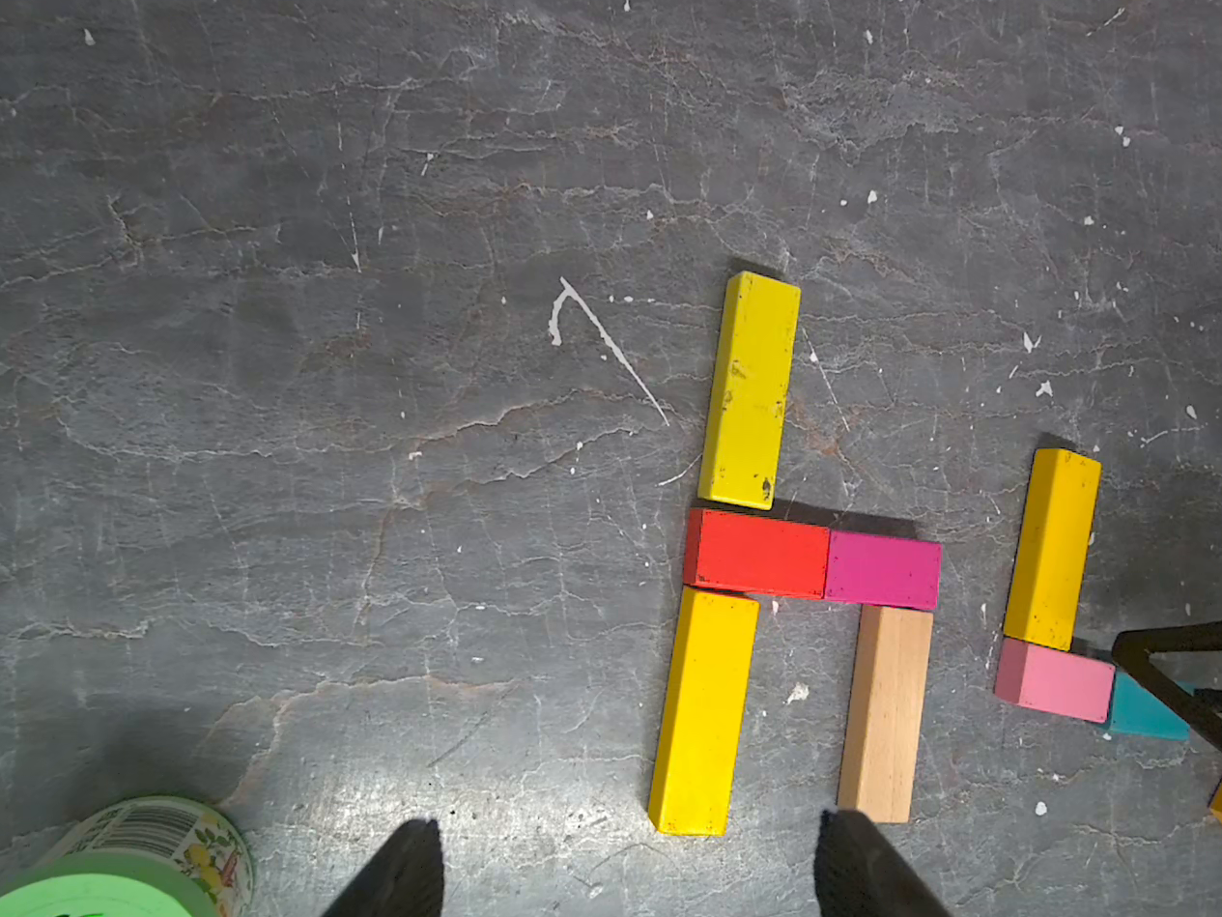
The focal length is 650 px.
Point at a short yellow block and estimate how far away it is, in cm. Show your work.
Pixel: (1062, 492)
Edge pixels: (1035, 644), (1070, 451)
Size in pixels = sqrt((1070 - 1035)^2 + (644 - 451)^2) = 196 px
True size: about 9.0 cm
Depth = focal length * true size / size in pixels = 650 * 9.0 / 196 = 29.8 cm
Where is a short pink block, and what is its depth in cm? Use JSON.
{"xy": [1055, 681], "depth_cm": 31.4}
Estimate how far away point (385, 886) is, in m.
0.078
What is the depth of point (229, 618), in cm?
22.0
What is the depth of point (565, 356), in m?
0.256
